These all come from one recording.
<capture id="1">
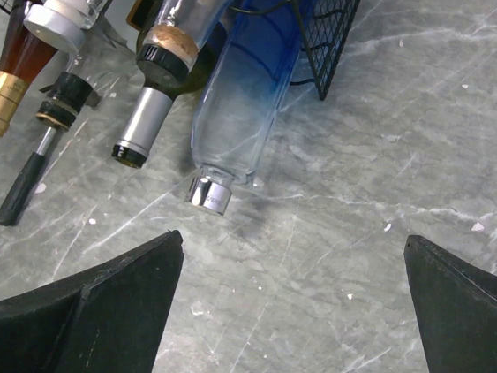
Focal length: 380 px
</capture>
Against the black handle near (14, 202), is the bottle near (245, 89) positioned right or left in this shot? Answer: right
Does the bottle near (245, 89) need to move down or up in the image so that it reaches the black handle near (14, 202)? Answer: down
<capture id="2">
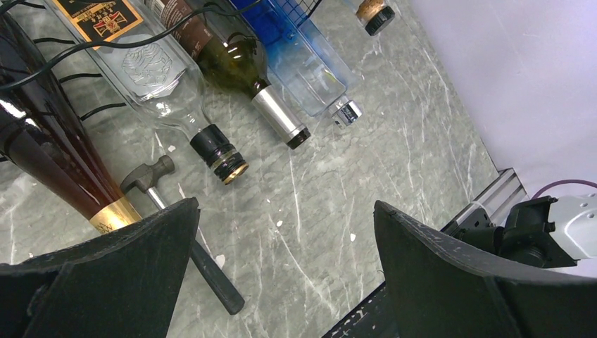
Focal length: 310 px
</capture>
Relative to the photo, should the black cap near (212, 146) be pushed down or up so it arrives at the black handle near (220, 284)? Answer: down
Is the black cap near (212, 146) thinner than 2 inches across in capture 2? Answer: yes
